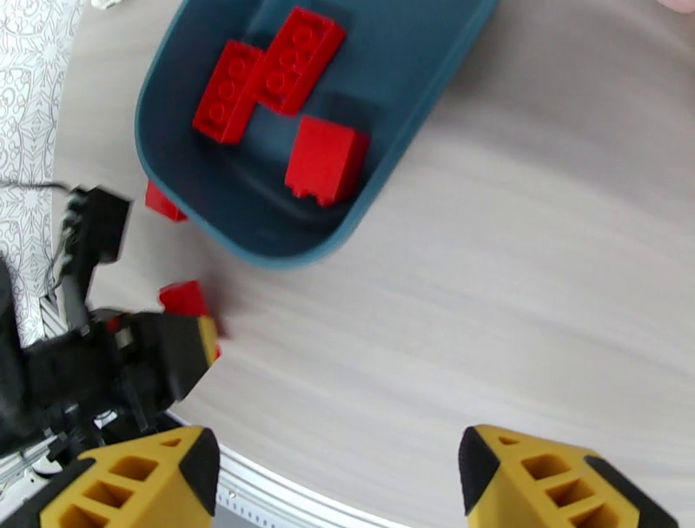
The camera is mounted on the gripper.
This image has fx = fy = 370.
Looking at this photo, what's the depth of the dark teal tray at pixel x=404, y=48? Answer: 18.2 cm or so.
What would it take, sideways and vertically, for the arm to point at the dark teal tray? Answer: 3.2 cm to the right and 11.6 cm up in the gripper's frame.
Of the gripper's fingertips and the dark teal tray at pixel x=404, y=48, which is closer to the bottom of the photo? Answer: The gripper's fingertips are nearer the bottom of the photo than the dark teal tray at pixel x=404, y=48.
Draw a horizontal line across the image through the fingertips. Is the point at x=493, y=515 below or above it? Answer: The point at x=493, y=515 appears below the fingertips in the image.
